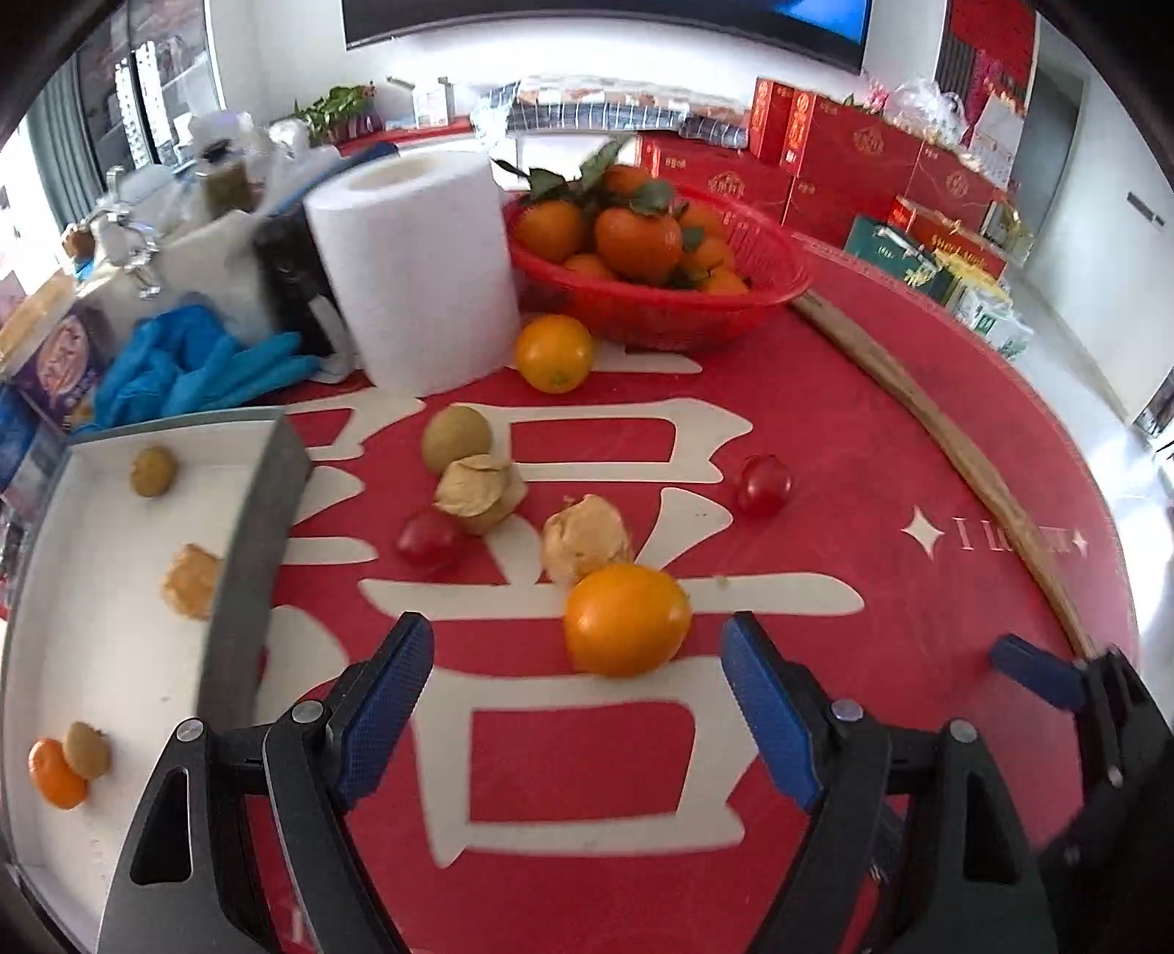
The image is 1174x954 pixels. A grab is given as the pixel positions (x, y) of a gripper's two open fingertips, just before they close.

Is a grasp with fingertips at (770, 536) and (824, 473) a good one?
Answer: No

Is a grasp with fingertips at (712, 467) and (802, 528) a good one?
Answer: Yes

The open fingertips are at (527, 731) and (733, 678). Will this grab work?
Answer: No

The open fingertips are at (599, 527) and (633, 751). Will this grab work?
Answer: Yes

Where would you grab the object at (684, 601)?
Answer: [[539, 595], [707, 664]]

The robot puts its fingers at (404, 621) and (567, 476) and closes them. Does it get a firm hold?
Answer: No

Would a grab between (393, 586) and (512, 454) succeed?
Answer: Yes

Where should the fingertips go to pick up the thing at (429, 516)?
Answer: [[431, 479], [497, 567]]

